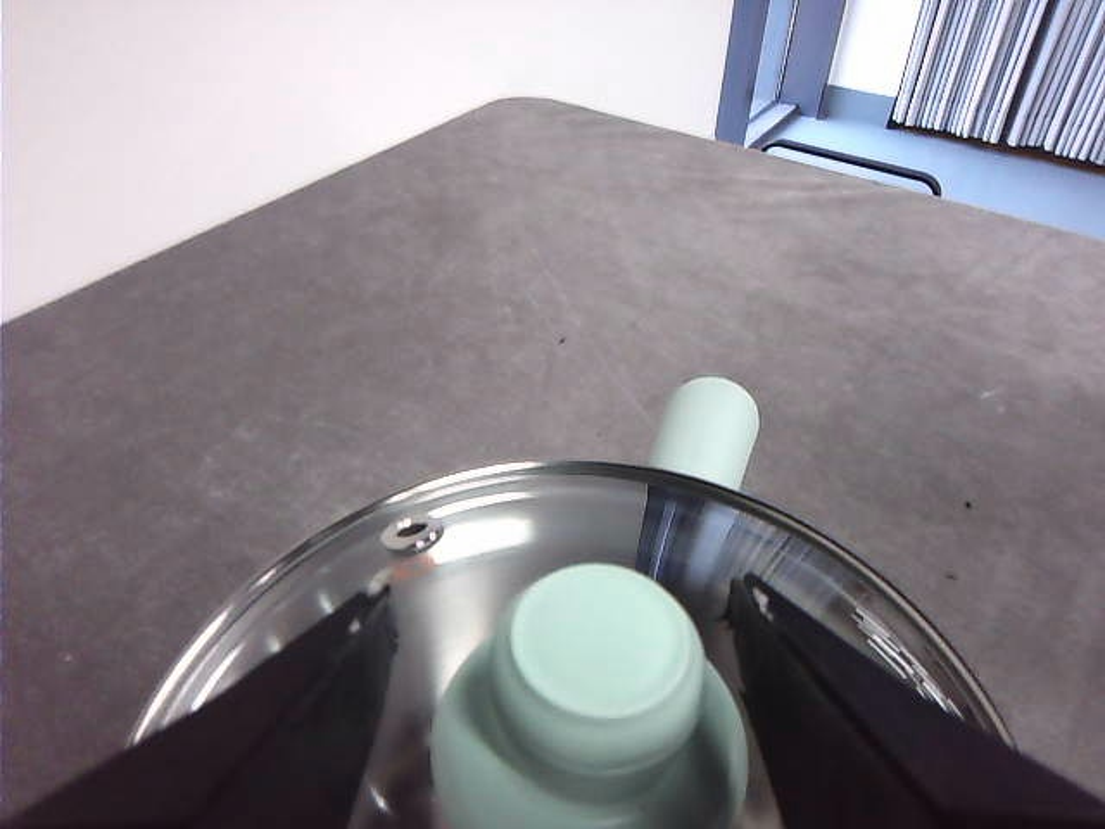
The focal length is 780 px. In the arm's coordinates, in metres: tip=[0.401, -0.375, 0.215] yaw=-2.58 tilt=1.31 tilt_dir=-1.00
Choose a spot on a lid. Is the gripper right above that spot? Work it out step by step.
Lid: at (458, 543)
Going straight down, the gripper lands at: (572, 603)
Error right in the picture: about -0.026 m
Error up in the picture: about 0.045 m
Picture right, in the arm's axes = (cos(yaw), sin(yaw)) = (cos(-2.58), sin(-2.58)) = (-0.846, -0.533)
Picture up, in the arm's axes = (-sin(yaw), cos(yaw)) = (0.533, -0.846)
Move = error right * picture right + error up * picture up = -0.026 * (-0.846, -0.533) + 0.045 * (0.533, -0.846) = (0.046, -0.024) m
Goal = tip + move = (0.401, -0.375) + (0.046, -0.024) = (0.447, -0.399) m
Length of the move = sqrt(0.046^2 + (-0.024)^2) = 0.052 m
Lined up (within 0.02 m)? 0.052 >= 0.02, so no
